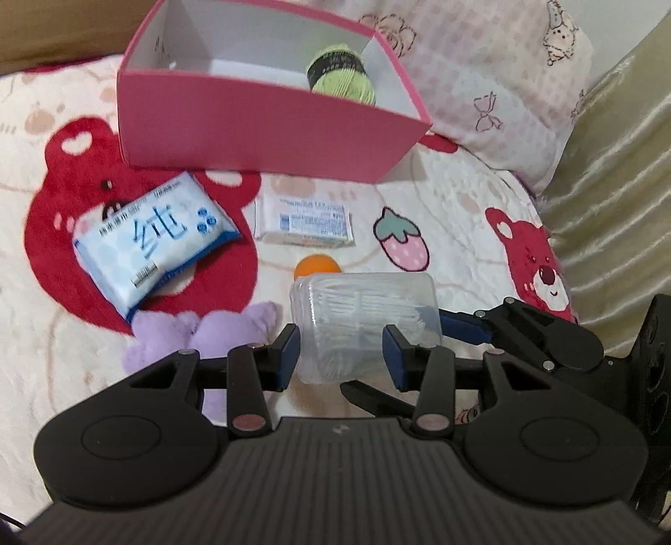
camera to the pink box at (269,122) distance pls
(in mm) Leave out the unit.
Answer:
235
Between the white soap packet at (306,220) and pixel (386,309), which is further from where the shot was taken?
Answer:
white soap packet at (306,220)
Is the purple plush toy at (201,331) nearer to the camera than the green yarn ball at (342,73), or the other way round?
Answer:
purple plush toy
